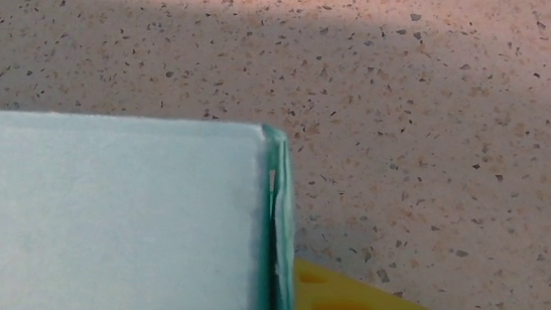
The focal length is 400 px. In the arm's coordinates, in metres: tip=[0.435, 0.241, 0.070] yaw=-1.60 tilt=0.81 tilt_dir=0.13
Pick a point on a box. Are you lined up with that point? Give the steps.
Box: pixel (105, 242)
Going straight down, the gripper lands at: (266, 279)
Offset right in the image ≈ -0.016 m
Offset up in the image ≈ 0.006 m
Image right, in the arm's axes = (cos(yaw), sin(yaw)) = (cos(-1.60), sin(-1.60)) = (-0.029, -1.000)
Image up, in the arm's axes = (-sin(yaw), cos(yaw)) = (1.000, -0.029)
Move = offset right × image right + offset up × image up = -0.016 × (-0.029, -1.000) + 0.006 × (1.000, -0.029) = (0.006, 0.016) m
Target = tip + move = (0.435, 0.241) + (0.006, 0.016) = (0.441, 0.257) m
Distance to move = √(0.006² + 0.016²) = 0.017 m
Lined up (within 0.02 m)? 0.017 < 0.02, so yes
